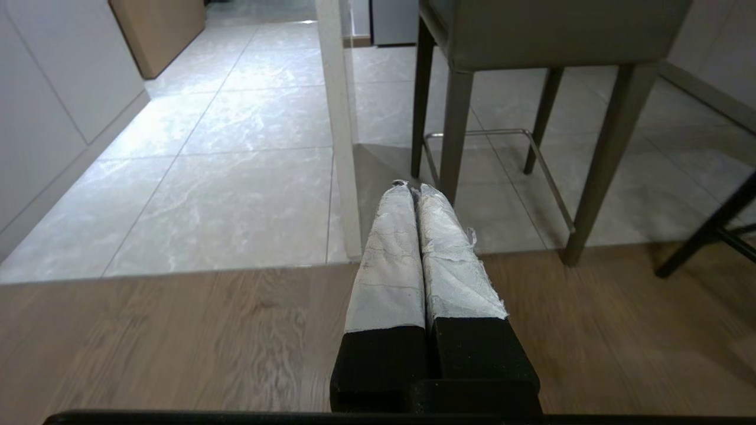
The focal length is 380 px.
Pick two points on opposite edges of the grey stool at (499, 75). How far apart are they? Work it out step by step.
Real size: about 55.8 cm
Endpoints: (418, 40), (630, 133)
Size in the image = sqrt((630 - 418)^2 + (133 - 40)^2) = 232 px
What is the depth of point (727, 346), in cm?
83.4
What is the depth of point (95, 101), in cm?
149.3
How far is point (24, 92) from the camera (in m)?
1.19
